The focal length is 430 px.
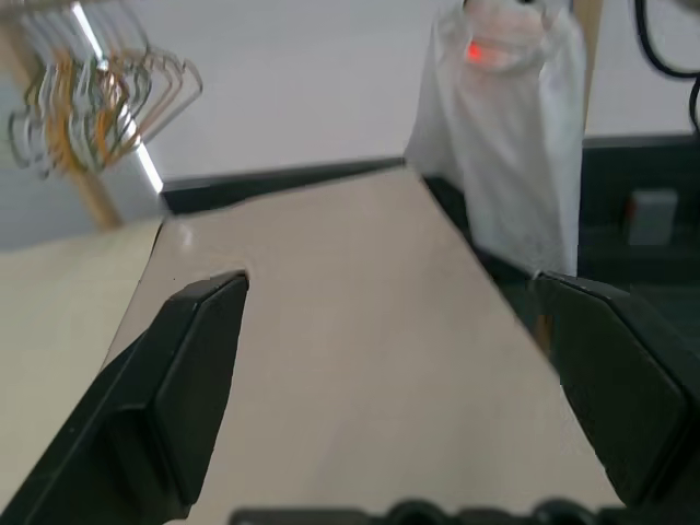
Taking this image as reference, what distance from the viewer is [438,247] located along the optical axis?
1.546 ft

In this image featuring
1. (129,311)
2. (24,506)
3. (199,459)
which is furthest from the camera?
(129,311)

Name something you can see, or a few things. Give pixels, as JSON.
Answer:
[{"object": "shorts", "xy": [505, 130]}]

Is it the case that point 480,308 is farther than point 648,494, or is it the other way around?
point 480,308

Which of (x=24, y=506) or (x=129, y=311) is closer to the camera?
(x=24, y=506)

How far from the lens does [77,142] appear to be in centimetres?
53.4

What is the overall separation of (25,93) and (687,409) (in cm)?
74.7

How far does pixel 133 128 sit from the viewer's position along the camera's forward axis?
61.5 centimetres

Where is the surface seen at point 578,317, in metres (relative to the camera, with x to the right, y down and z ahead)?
(0.047, 0.011, 0.086)

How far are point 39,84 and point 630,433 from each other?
2.380 ft

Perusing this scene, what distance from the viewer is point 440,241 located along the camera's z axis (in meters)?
0.48

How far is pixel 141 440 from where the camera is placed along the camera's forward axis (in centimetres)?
6.2

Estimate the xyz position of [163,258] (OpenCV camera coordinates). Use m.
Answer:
(-0.256, -0.007, 0.605)

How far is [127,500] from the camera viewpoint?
0.06 meters

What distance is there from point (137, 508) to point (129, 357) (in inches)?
0.88

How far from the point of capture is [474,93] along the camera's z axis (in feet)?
1.73

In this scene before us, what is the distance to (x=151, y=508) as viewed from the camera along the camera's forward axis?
0.07 metres
